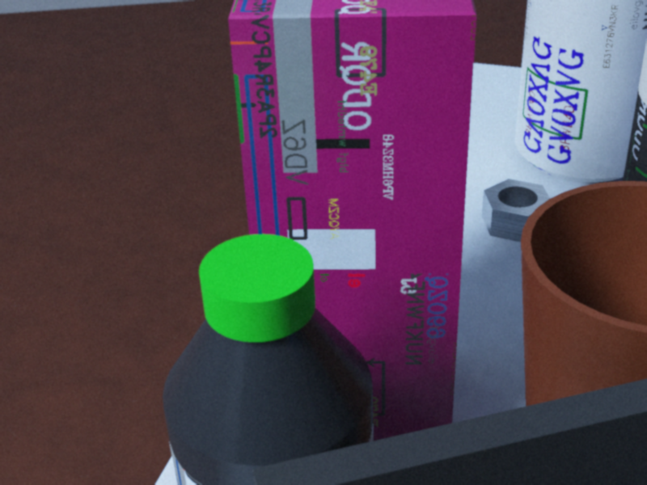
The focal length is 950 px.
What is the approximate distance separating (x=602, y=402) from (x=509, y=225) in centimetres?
26.5

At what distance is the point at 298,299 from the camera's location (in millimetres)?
243

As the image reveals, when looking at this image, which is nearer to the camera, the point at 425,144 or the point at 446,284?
the point at 425,144

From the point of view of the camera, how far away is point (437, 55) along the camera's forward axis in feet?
0.88

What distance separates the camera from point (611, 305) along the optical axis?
1.136ft

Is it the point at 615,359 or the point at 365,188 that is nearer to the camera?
the point at 615,359

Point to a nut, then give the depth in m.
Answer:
[503, 204], 0.493 m

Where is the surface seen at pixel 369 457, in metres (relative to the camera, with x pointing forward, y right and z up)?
(0.221, 0.011, -0.050)

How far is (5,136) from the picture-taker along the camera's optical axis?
2.18 metres

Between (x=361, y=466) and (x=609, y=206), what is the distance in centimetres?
15.4

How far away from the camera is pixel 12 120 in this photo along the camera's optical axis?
7.361 feet

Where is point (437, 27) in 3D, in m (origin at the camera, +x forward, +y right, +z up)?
(0.264, 0.032, 0.060)

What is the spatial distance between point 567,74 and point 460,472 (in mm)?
328

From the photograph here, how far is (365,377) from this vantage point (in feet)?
0.89

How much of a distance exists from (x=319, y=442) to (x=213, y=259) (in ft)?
0.18

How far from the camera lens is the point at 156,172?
6.632ft

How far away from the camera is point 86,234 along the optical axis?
6.030 ft

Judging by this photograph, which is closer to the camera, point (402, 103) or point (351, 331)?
point (402, 103)
